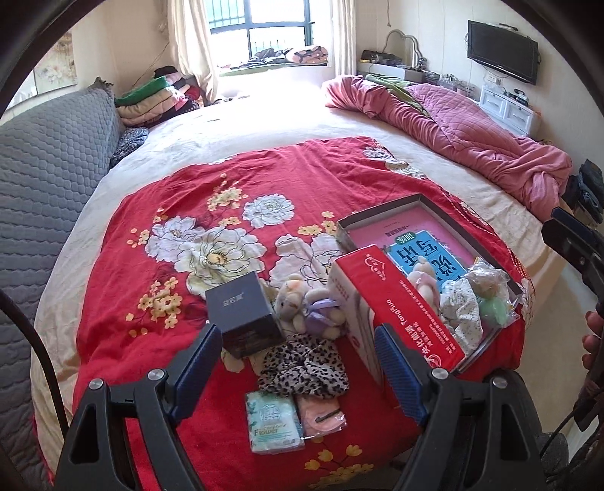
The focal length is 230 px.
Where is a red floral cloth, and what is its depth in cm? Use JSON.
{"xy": [157, 242], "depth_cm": 43.2}
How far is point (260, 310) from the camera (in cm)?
25.2
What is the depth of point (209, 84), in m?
1.737
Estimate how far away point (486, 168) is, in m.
0.534
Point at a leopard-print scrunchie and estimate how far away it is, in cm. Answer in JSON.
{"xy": [302, 368], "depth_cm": 24.9}
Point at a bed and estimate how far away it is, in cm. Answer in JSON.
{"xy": [264, 113], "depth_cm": 99.1}
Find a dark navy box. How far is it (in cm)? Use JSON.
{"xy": [245, 313], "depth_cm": 25.2}
